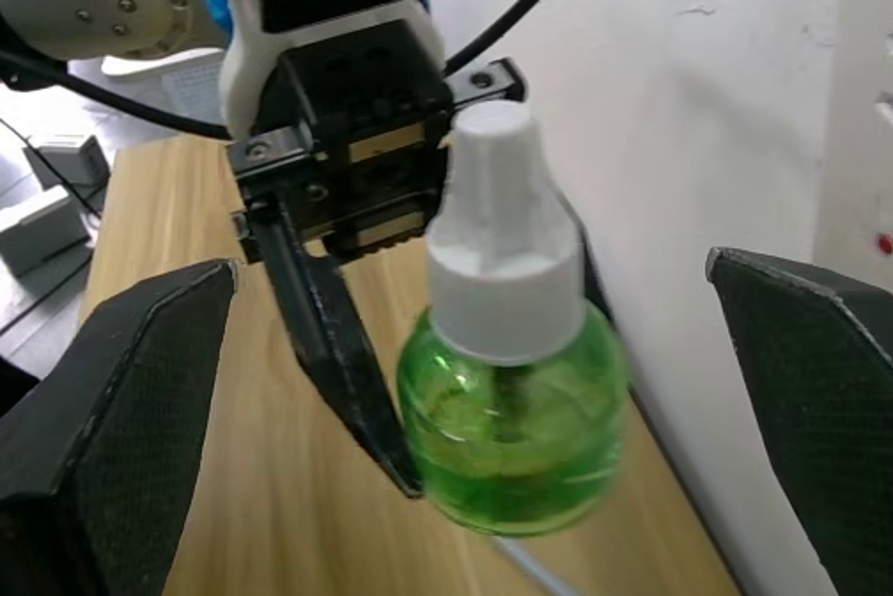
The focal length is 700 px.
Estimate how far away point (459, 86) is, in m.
0.182
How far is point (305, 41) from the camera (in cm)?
16.7
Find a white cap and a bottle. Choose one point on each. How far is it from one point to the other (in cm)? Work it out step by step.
White cap: at (505, 249), depth: about 10.9 cm
Bottle: at (512, 382), depth: about 11.9 cm
Offset across the image: about 2.4 cm
Depth offset = 11.9 - 10.9 = 1.0 cm
Total distance = sqrt(offset across the image^2 + depth offset^2) = sqrt(2.4^2 + 1.0^2) = 2.6 cm
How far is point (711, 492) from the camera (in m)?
0.301
